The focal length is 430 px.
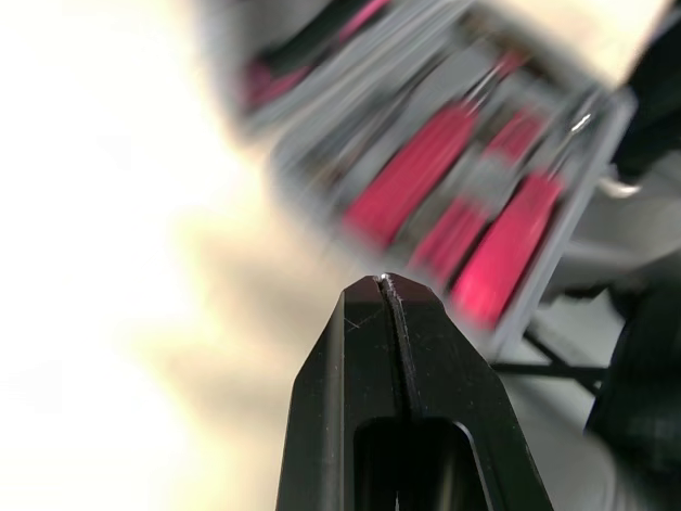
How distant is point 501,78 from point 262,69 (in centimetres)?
13.2

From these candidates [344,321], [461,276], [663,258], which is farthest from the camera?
[663,258]

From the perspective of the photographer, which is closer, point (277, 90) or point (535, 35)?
point (277, 90)

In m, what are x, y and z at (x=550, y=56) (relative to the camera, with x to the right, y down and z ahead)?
(0.126, -0.119, 0.254)

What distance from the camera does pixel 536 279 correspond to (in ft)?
0.585

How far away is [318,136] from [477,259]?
0.086 m

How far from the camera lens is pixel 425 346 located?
6.6 centimetres

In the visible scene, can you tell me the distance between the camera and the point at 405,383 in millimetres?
61

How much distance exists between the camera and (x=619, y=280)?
0.342 metres

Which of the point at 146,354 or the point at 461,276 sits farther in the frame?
the point at 461,276

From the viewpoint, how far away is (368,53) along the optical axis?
21.5 cm

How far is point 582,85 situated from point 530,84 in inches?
1.46

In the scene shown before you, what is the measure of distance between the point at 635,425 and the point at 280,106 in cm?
26.4

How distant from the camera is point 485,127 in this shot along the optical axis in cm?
21.3

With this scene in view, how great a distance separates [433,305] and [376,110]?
5.86 inches

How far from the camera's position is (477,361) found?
65mm

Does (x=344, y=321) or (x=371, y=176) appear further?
(x=371, y=176)

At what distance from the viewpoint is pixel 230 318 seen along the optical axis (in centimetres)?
15.2

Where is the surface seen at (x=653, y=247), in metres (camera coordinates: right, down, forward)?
(0.244, -0.006, 0.331)

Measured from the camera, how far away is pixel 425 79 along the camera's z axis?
21.7 centimetres

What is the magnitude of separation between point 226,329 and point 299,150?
81 millimetres

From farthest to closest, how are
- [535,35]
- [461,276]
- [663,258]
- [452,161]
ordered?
[663,258] > [535,35] > [452,161] > [461,276]

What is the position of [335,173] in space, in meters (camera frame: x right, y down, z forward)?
(-0.002, -0.035, 0.179)
